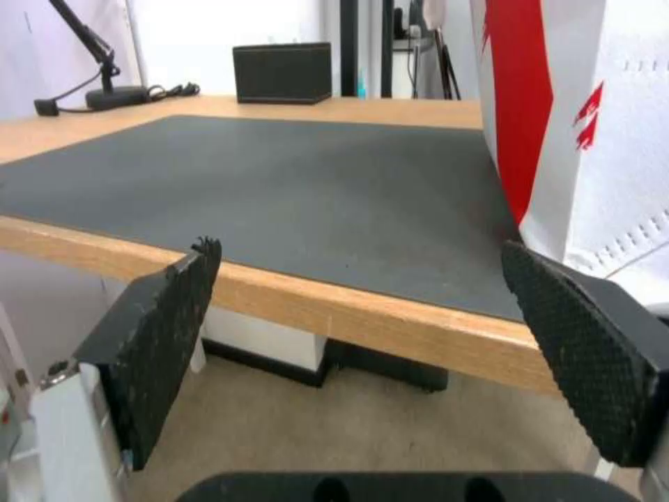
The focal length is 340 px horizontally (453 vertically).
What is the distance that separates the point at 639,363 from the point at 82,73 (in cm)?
139.4

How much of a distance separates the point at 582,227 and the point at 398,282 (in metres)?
0.112

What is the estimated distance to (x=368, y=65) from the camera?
1.514 m

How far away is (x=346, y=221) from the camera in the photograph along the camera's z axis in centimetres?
31.6

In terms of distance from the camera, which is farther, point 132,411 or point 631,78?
point 631,78

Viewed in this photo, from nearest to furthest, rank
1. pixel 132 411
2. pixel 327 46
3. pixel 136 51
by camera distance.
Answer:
1. pixel 132 411
2. pixel 327 46
3. pixel 136 51

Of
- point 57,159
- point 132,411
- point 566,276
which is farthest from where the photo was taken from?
point 57,159

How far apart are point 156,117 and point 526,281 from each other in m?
0.806

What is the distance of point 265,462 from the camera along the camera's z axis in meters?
1.028

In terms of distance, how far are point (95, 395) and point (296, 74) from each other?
76.4 cm

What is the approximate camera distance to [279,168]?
0.436 meters

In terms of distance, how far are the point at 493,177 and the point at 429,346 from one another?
0.226 m

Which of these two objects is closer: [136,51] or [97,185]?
[97,185]

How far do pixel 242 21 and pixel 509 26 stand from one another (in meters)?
0.837

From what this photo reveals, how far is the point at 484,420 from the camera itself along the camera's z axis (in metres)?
1.090

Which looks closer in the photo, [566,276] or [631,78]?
[566,276]

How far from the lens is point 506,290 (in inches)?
9.11

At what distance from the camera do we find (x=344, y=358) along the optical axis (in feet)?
4.239

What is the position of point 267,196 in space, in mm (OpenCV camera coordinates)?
(-73, -42, 367)

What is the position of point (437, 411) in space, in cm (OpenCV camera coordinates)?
(34.0, 40.7, 112.3)

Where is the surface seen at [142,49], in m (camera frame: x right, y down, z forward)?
(-0.589, -0.456, 1.034)

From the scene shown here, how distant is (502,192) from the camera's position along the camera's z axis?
1.153 feet

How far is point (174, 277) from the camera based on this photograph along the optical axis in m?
0.098
